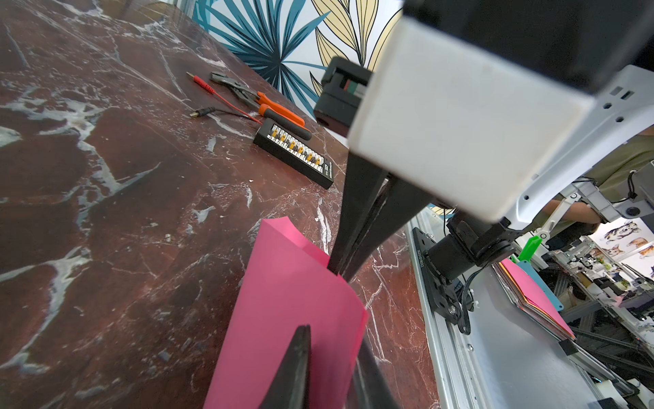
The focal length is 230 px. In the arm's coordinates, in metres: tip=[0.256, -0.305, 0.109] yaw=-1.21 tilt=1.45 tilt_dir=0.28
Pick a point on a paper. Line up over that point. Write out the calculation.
Paper: pixel (282, 301)
Where the gripper would land: (326, 332)
Error right in the image ≈ -0.012 m
Error up in the image ≈ 0.021 m
Image right, in the arm's axes = (cos(yaw), sin(yaw)) = (cos(-1.21), sin(-1.21)) = (0.353, -0.936)
Image up, in the arm's axes = (-sin(yaw), cos(yaw)) = (0.936, 0.353)
Move = error right × image right + error up × image up = -0.012 × (0.353, -0.936) + 0.021 × (0.936, 0.353) = (0.015, 0.019) m
Goal = tip + move = (0.256, -0.305) + (0.015, 0.019) = (0.271, -0.286) m
Distance to move = √(0.015² + 0.019²) = 0.024 m
Lined up already (within 0.02 m)? 0.024 ≥ 0.02, so no
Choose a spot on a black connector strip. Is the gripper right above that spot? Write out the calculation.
Black connector strip: pixel (296, 152)
Where the gripper would land: (326, 332)
Error right in the image ≈ -0.008 m
Error up in the image ≈ 0.311 m
Image right, in the arm's axes = (cos(yaw), sin(yaw)) = (cos(-1.21), sin(-1.21)) = (0.353, -0.936)
Image up, in the arm's axes = (-sin(yaw), cos(yaw)) = (0.936, 0.353)
Move = error right × image right + error up × image up = -0.008 × (0.353, -0.936) + 0.311 × (0.936, 0.353) = (0.288, 0.117) m
Goal = tip + move = (0.256, -0.305) + (0.288, 0.117) = (0.544, -0.188) m
Distance to move = √(0.288² + 0.117²) = 0.311 m
Lined up (within 0.02 m)? 0.311 ≥ 0.02, so no
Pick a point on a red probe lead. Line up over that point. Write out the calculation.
Red probe lead: pixel (201, 83)
Where the gripper would land: (326, 332)
Error right in the image ≈ -0.185 m
Error up in the image ≈ 0.359 m
Image right, in the arm's axes = (cos(yaw), sin(yaw)) = (cos(-1.21), sin(-1.21)) = (0.353, -0.936)
Image up, in the arm's axes = (-sin(yaw), cos(yaw)) = (0.936, 0.353)
Move = error right × image right + error up × image up = -0.185 × (0.353, -0.936) + 0.359 × (0.936, 0.353) = (0.271, 0.300) m
Goal = tip + move = (0.256, -0.305) + (0.271, 0.300) = (0.527, -0.005) m
Distance to move = √(0.271² + 0.300²) = 0.404 m
Lined up already (within 0.02 m)? 0.404 ≥ 0.02, so no
